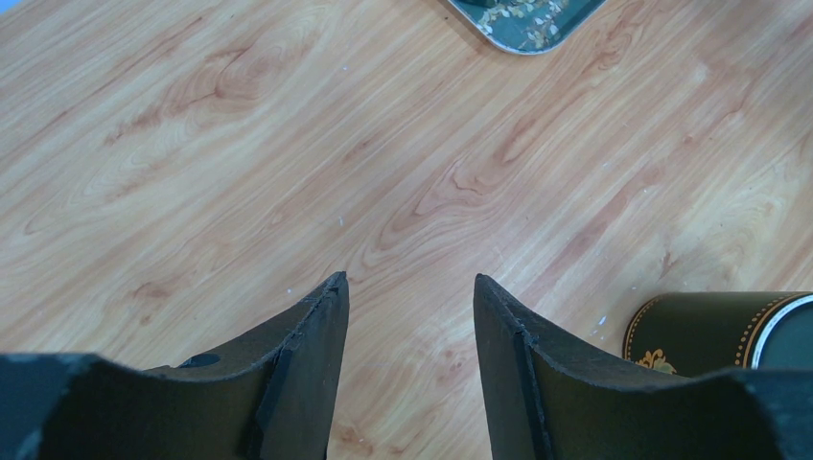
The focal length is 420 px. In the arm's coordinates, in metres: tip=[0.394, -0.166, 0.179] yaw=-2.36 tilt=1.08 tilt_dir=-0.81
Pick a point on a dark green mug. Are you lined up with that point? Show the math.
Dark green mug: pixel (698, 333)
Going straight down, the gripper lands at: (397, 298)
Gap right in the image ≈ 0.185 m
Gap up in the image ≈ -0.021 m
Image right, in the arm's axes = (cos(yaw), sin(yaw)) = (cos(-2.36), sin(-2.36)) = (-0.710, -0.704)
Image up, in the arm's axes = (-sin(yaw), cos(yaw)) = (0.704, -0.710)
Move = gap right * image right + gap up * image up = 0.185 * (-0.710, -0.704) + (-0.021) * (0.704, -0.710) = (-0.146, -0.115) m
Target = tip + move = (0.394, -0.166) + (-0.146, -0.115) = (0.248, -0.281) m
Distance to move = sqrt((-0.146)^2 + (-0.115)^2) = 0.186 m
Lined up (within 0.02 m)? 0.186 >= 0.02, so no
